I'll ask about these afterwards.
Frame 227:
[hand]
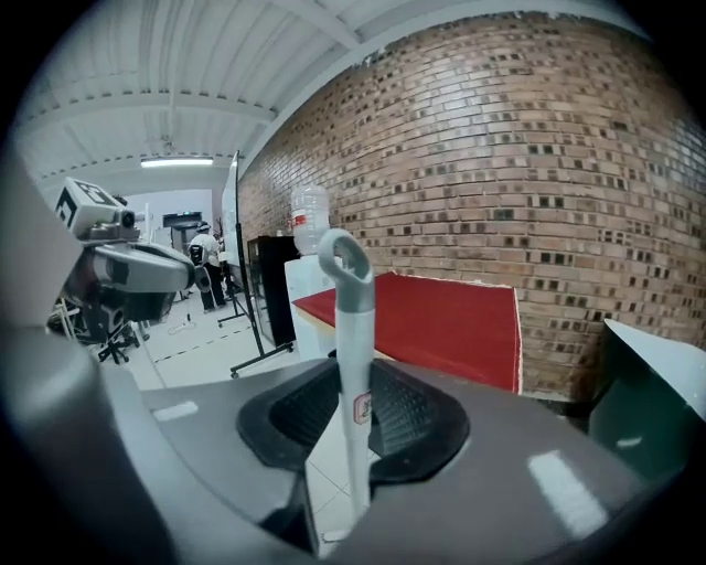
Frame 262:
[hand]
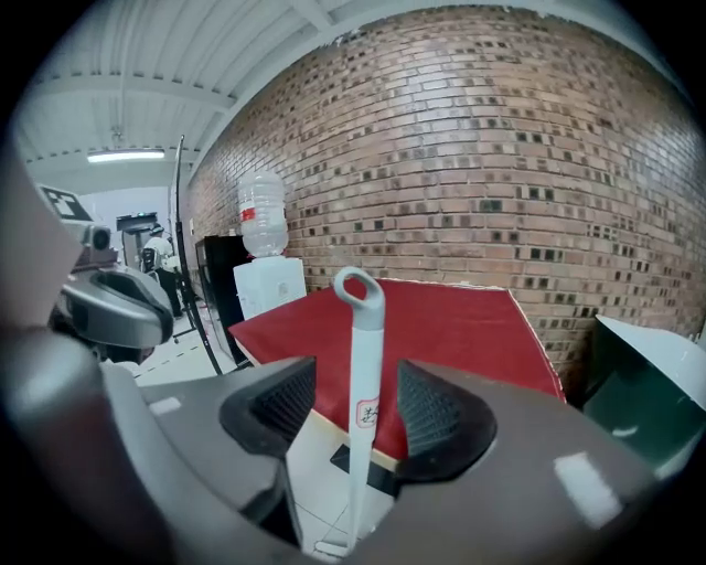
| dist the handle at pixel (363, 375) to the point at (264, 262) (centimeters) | 77.5 |
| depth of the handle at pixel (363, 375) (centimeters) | 9.8 |
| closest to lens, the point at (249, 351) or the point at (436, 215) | point at (249, 351) |
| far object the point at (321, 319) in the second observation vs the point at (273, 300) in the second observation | point at (273, 300) in the second observation |
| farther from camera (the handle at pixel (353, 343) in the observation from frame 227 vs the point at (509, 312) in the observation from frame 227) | point at (509, 312) in the observation from frame 227 |
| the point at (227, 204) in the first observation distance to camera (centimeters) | 122.9 |
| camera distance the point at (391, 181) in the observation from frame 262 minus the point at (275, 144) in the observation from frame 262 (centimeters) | -23.7 |
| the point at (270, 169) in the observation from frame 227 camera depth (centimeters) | 168.2 |
